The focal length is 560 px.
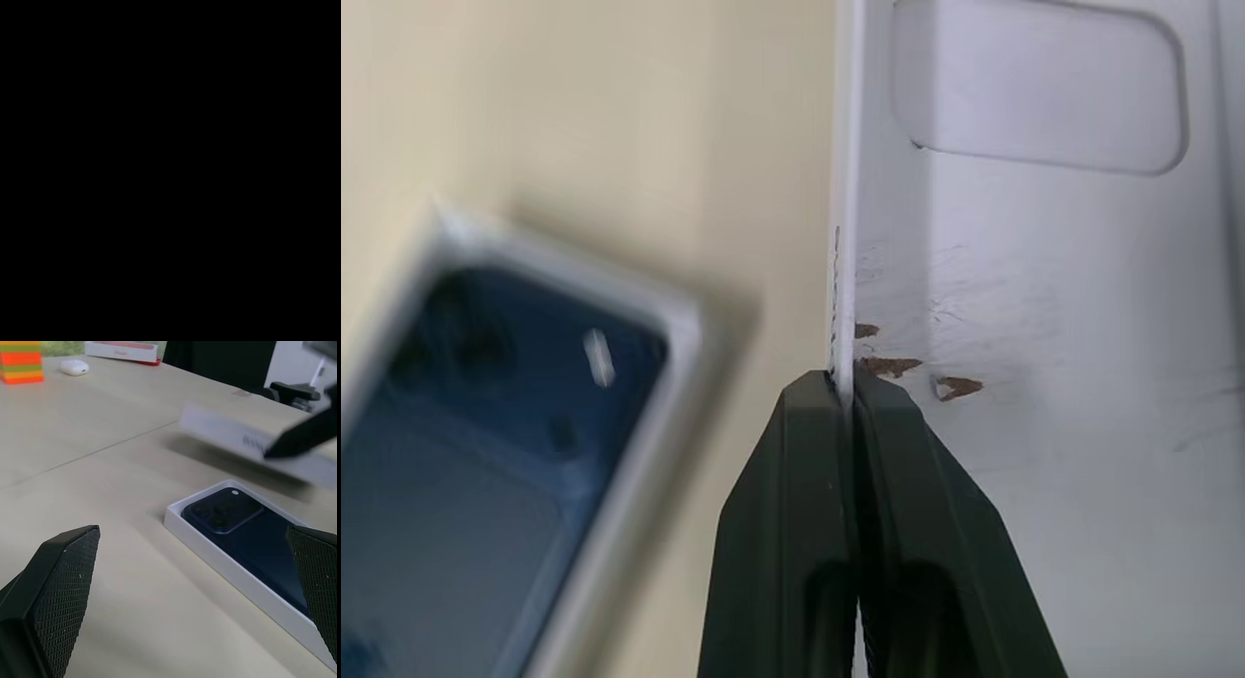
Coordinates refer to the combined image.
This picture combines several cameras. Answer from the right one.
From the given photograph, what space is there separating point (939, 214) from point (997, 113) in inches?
1.12

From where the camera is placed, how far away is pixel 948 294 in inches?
4.82

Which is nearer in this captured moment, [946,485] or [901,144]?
[946,485]

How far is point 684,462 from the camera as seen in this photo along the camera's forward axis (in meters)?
0.138

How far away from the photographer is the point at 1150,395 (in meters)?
0.125

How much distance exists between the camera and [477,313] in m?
0.143

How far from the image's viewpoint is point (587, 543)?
136 millimetres

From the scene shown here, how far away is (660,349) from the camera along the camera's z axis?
5.65 inches

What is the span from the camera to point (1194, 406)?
0.126 metres

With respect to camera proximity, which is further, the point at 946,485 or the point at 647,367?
the point at 647,367

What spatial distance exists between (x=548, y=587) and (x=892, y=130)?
13.7 cm

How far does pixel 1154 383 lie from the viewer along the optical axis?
126mm

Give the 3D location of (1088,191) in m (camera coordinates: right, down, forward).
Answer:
(0.071, -0.035, 0.130)

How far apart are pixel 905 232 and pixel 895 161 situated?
1.7 centimetres

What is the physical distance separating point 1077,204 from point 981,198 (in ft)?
0.078

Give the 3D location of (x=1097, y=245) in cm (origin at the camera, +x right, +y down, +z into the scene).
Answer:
(7.2, -2.2, 12.8)

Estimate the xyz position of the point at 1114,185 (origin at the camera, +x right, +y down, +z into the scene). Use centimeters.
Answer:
(7.8, -3.6, 13.1)

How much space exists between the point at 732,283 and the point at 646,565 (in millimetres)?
73

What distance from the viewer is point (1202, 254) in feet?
0.433

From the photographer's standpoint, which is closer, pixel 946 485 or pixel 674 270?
pixel 946 485
